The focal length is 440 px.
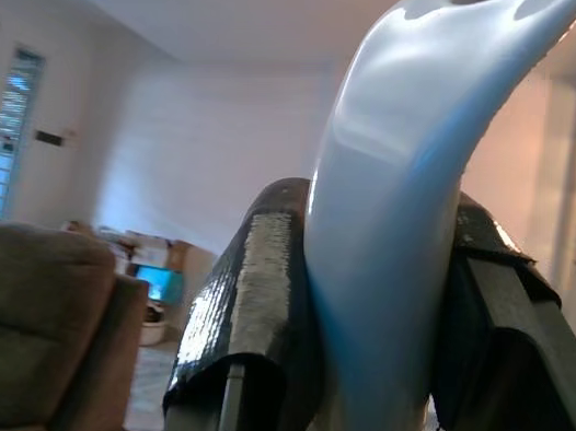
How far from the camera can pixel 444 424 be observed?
0.067 m

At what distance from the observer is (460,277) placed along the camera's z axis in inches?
2.50

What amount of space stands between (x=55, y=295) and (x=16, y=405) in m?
0.201

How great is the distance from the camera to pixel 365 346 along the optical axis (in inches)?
2.47

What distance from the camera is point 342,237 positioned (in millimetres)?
60

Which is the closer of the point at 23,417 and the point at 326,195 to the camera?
the point at 326,195

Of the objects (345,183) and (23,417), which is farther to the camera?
(23,417)

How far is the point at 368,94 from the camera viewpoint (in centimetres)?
6.3

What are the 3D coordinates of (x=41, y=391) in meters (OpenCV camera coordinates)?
(-0.463, 0.329, 0.857)

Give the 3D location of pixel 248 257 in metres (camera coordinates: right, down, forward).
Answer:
(-0.006, 0.006, 0.063)

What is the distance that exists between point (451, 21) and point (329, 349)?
0.050 meters

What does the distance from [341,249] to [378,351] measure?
16 mm

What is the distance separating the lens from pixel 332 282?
0.061 metres

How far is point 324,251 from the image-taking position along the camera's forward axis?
0.062 m

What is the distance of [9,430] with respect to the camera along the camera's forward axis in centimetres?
81.7

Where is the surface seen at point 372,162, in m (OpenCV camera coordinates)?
(0.011, -0.007, 0.059)

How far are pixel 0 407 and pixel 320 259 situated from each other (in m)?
1.001

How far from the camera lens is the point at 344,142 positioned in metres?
0.062

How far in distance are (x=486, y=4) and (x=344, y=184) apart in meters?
0.032

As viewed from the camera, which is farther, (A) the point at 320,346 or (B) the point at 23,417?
(B) the point at 23,417

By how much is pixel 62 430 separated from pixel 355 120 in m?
1.021
